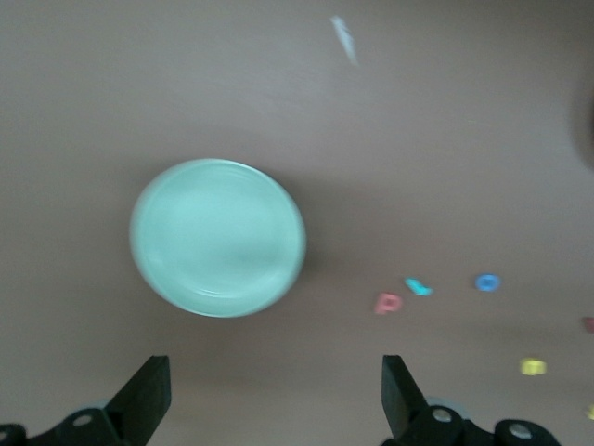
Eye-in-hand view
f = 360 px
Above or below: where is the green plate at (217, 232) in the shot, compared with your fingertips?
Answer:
Above
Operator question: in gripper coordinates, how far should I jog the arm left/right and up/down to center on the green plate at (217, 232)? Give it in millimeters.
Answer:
Left 93 millimeters / up 30 millimeters
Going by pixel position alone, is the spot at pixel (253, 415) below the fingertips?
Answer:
Yes
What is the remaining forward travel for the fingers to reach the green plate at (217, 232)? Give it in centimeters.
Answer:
28.8 centimeters
